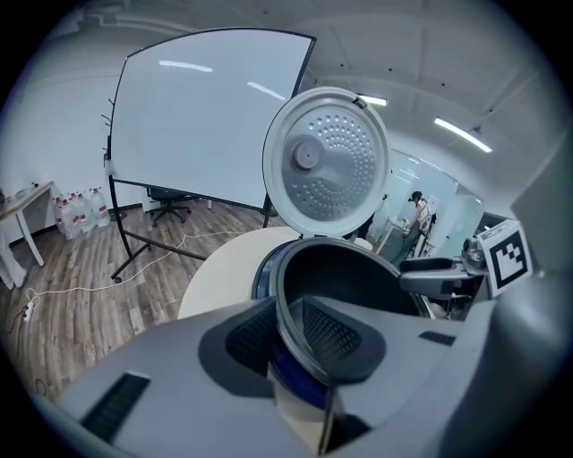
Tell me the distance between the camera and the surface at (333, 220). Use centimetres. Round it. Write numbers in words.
Twenty-seven centimetres.
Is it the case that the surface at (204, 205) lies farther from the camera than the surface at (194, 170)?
Yes.
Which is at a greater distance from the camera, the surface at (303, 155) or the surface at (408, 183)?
The surface at (408, 183).
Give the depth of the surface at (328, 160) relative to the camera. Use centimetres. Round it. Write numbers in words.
Twenty centimetres.
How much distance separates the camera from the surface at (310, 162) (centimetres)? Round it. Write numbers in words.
Nineteen centimetres.
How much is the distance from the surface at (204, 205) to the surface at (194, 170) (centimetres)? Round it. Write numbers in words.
Two hundred seven centimetres.
